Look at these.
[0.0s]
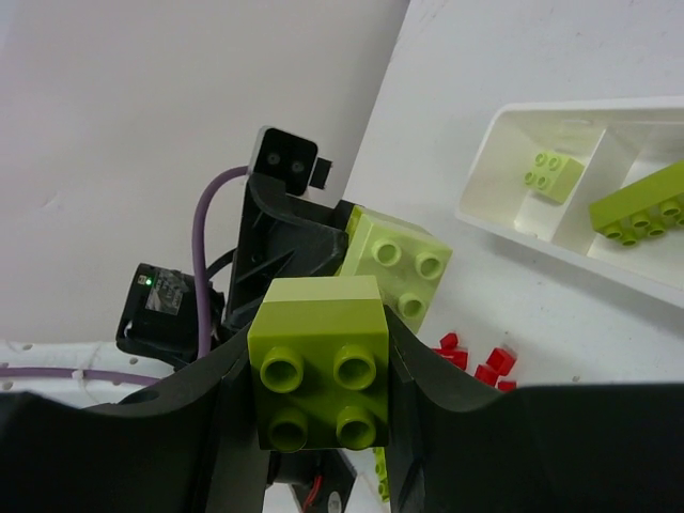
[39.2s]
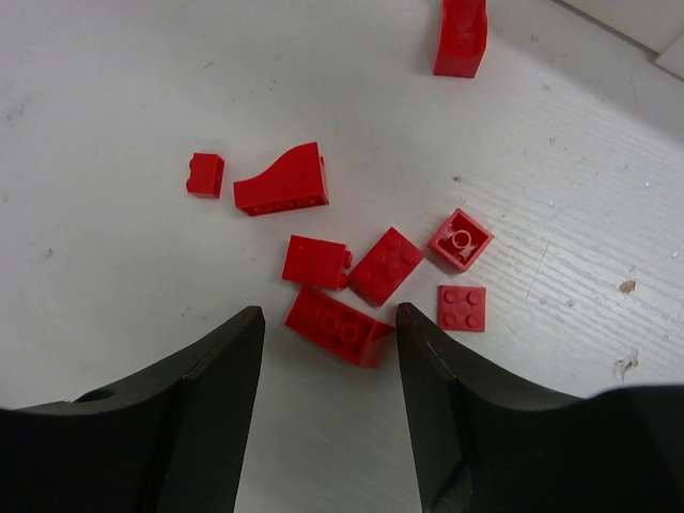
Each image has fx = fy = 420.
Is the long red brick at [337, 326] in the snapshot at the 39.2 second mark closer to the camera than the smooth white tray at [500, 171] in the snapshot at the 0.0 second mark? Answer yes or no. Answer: yes
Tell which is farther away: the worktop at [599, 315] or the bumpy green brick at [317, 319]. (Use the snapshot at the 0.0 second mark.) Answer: worktop
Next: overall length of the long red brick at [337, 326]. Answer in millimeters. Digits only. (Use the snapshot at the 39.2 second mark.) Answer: 36
